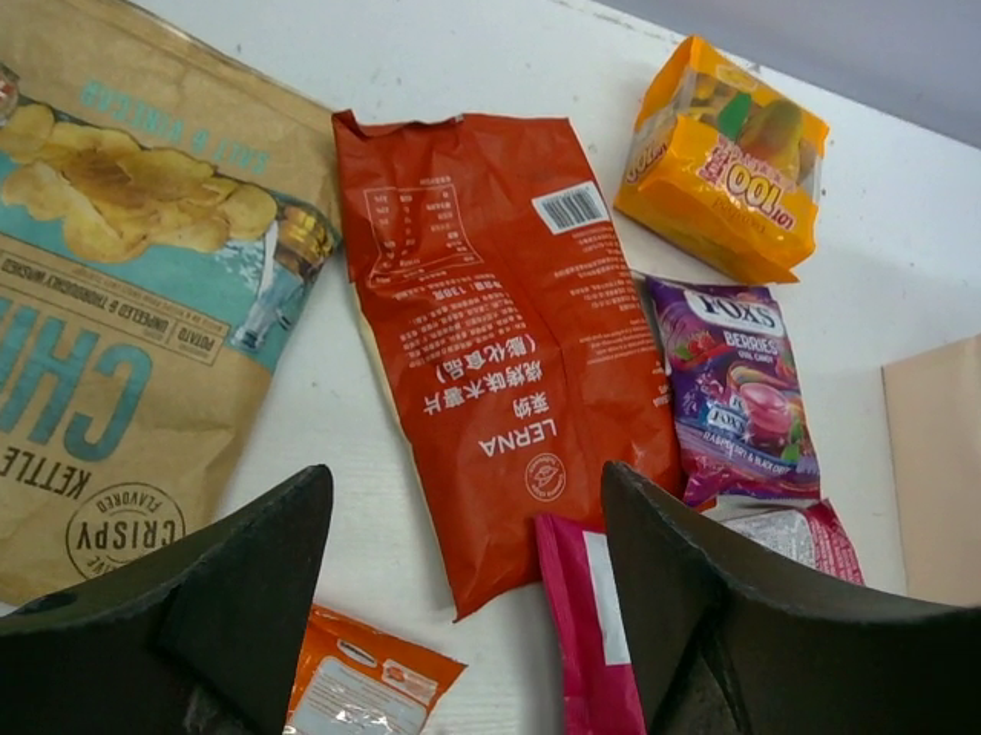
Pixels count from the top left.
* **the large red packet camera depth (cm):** 33
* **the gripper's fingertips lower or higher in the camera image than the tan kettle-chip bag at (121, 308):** lower
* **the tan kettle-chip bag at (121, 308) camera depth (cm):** 27
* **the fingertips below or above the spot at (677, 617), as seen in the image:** above
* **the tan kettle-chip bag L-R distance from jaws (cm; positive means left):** 16
